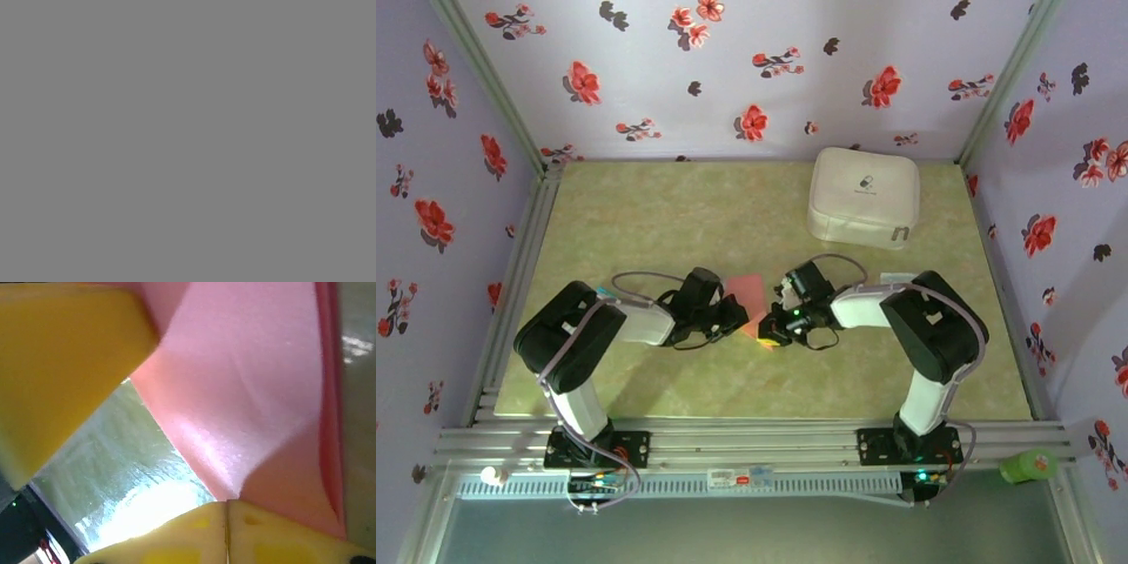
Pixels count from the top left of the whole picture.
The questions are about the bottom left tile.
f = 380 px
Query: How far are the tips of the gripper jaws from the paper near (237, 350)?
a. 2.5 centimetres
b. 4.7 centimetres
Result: b. 4.7 centimetres
